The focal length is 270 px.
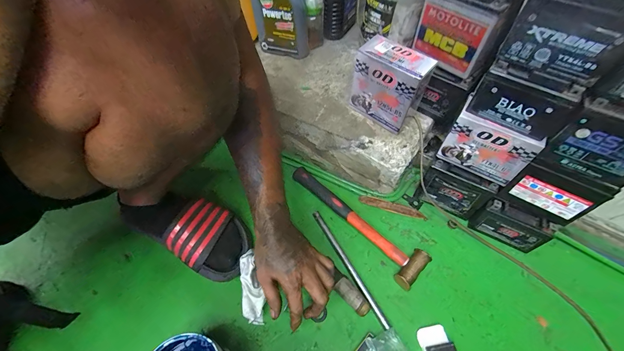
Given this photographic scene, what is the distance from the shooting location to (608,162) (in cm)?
35.6

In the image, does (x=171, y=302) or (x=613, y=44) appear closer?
(x=613, y=44)

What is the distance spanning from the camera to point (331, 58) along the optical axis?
2.287ft

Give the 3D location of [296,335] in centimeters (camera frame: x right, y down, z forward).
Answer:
(-2.6, 25.7, 43.1)

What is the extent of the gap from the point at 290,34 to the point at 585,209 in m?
0.650

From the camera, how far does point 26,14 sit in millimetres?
139

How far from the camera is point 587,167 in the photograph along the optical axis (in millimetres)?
373

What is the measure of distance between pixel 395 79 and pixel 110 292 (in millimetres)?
605

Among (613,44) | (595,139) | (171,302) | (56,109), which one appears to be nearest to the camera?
(56,109)

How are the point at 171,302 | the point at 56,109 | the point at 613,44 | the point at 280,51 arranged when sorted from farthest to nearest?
the point at 280,51
the point at 171,302
the point at 613,44
the point at 56,109

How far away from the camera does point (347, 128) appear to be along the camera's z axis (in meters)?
0.540

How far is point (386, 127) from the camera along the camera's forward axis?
541 mm

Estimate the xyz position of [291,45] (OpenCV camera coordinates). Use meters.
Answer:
(-0.049, -0.318, 0.656)

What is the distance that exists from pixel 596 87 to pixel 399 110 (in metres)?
0.248

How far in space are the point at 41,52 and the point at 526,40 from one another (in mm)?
454

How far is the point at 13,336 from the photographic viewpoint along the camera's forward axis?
1.341 ft

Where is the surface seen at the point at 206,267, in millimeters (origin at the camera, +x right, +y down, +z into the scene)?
(-178, 155, 452)

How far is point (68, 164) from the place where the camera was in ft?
0.823

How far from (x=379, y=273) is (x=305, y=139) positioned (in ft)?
1.024

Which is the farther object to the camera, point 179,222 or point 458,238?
point 458,238

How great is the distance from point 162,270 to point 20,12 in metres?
0.446

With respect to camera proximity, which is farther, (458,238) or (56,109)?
(458,238)

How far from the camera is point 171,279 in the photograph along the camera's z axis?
0.474 metres
